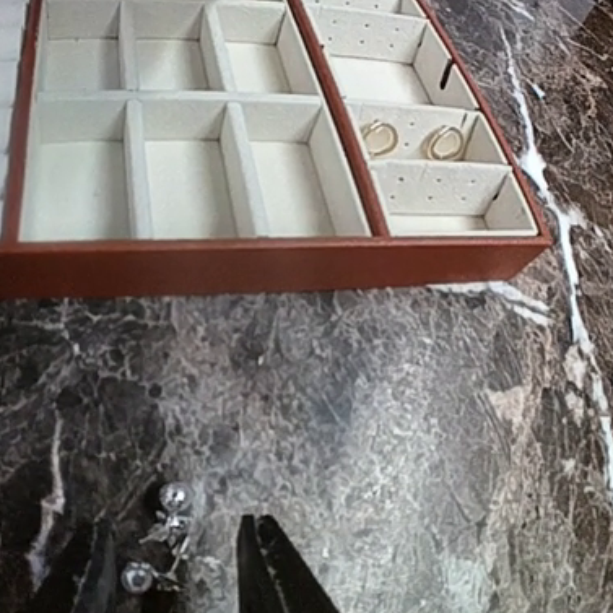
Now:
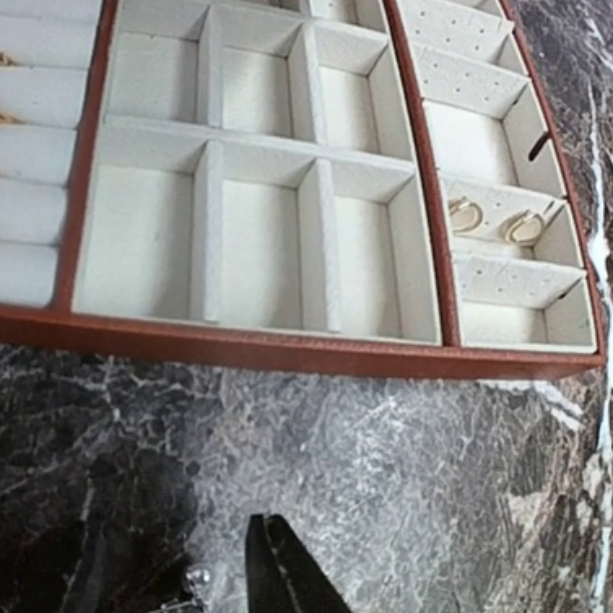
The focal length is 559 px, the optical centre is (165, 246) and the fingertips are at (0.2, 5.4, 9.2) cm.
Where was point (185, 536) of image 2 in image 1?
[156, 457]
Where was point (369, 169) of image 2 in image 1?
[279, 107]
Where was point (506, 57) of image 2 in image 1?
[405, 9]
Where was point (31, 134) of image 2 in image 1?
out of view
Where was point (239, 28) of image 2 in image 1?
[151, 19]
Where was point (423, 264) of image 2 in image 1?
[342, 175]
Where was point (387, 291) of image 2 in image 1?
[319, 214]
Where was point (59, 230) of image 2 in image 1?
[3, 185]
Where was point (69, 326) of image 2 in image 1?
[15, 253]
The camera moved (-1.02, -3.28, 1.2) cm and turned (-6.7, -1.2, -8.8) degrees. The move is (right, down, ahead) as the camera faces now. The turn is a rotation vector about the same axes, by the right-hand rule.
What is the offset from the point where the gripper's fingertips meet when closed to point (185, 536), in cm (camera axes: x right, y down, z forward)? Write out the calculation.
In image 1: (156, 457)
Lens distortion: too large to triangulate
Depth by eye ≈ 11.6 cm
Right of the camera ≈ 0.5 cm
Down from the camera ≈ 6.6 cm
From the fingertips = (right, down, depth) - fingertips = (0.5, 6.6, 11.6) - (0.2, 5.4, 9.2) = (0.3, 1.2, 2.4) cm
Between the fingers? no
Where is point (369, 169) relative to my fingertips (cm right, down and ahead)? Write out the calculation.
In image 1: (279, 107)
Lens distortion: small
Without the rotation = (279, 107) rotated by (6.7, 1.2, 8.8) degrees = (321, 56)
Disparity in y = 56 - 169 = -113 px
Pixels from centre = 56 - 246 = -190 px
Depth = (focal length × move down - pixels from centre × move ahead) / disparity = (559 × (-3.28) - (-190) × 1.2) / (-113) = (-1833.52 - (-228)) / (-113) = -1605.52 / (-113) = 14.2 cm
Right of the camera ≈ 5.5 cm
Down from the camera ≈ -2.0 cm
From the fingertips = (right, down, depth) - fingertips = (5.5, -2.0, 14.2) - (0.2, 5.4, 9.2) = (5.3, -7.4, 5.0) cm
Between the fingers? no
